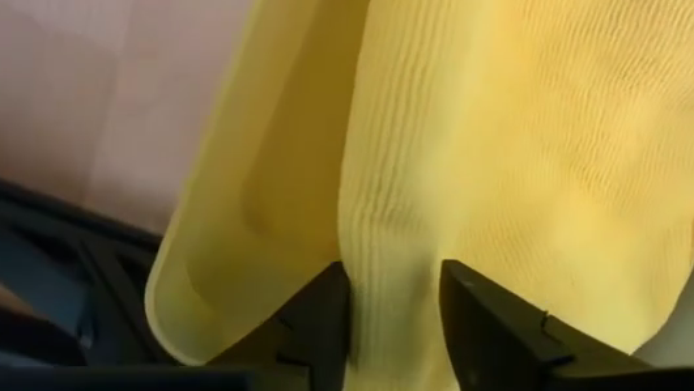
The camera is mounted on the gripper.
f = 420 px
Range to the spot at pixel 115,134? around 5.6 in
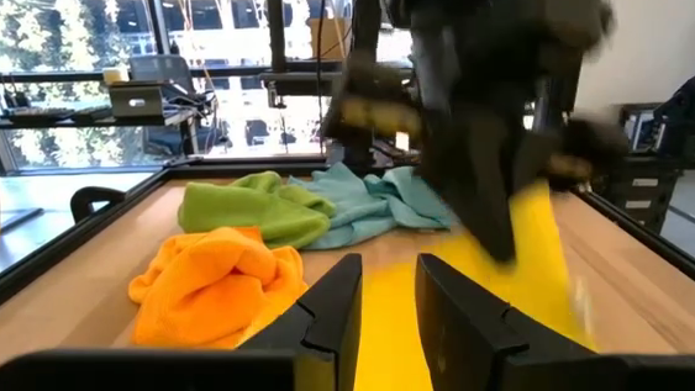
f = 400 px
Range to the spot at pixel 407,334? around 13.5 in
